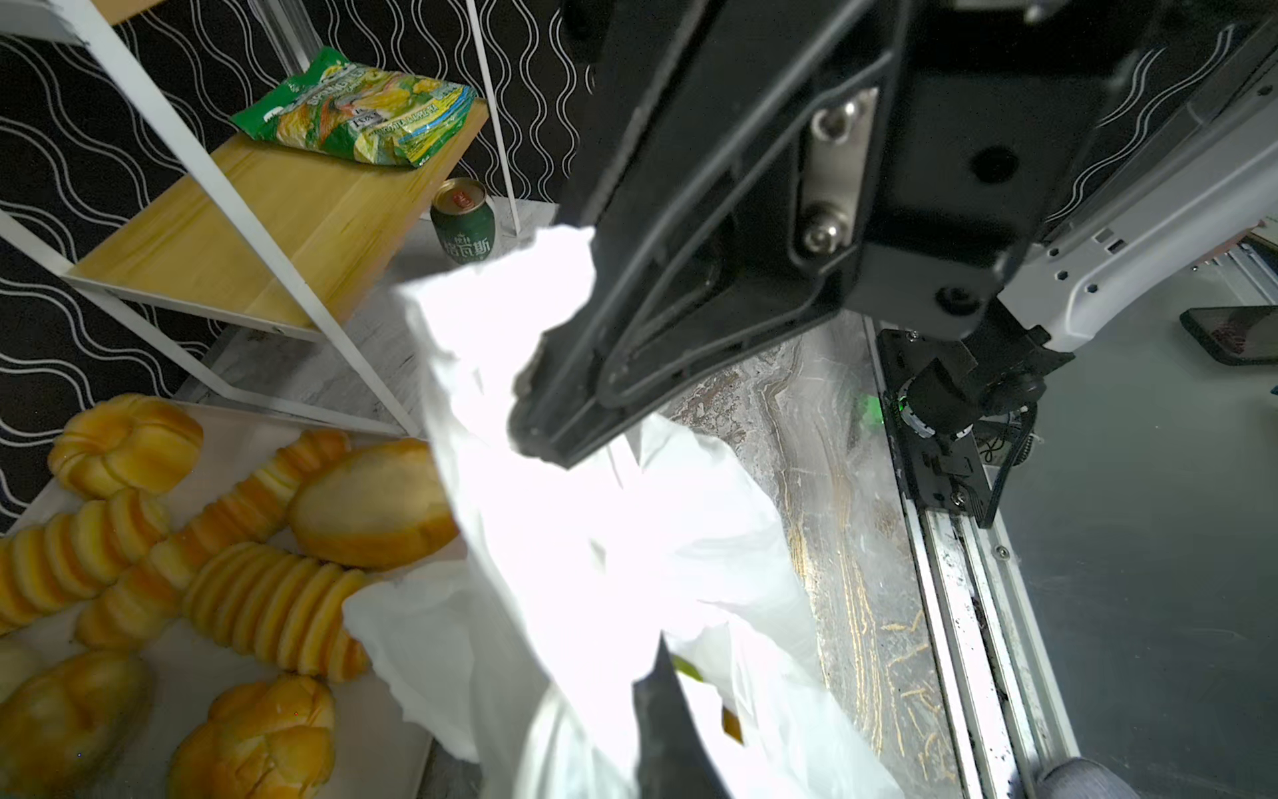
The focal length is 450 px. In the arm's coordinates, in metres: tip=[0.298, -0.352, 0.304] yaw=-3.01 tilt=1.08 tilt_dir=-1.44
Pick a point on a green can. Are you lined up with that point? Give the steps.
Green can: pixel (463, 220)
Where the gripper would land if it went straight down: (621, 689)
Gap right in the picture ≈ -0.156 m
Gap up in the picture ≈ 0.359 m
Picture right, in the arm's axes = (cos(yaw), sin(yaw)) = (cos(-3.01), sin(-3.01)) = (-0.991, -0.131)
Picture up, in the arm's axes = (-sin(yaw), cos(yaw)) = (0.131, -0.991)
Move = gap right × picture right + gap up × picture up = -0.156 × (-0.991, -0.131) + 0.359 × (0.131, -0.991) = (0.202, -0.335) m
New position = tip + move = (0.298, -0.352) + (0.202, -0.335) = (0.500, -0.687) m
Distance to move = √(0.202² + (-0.335)²) = 0.391 m
Lined up (within 0.02 m)? 0.391 ≥ 0.02, so no
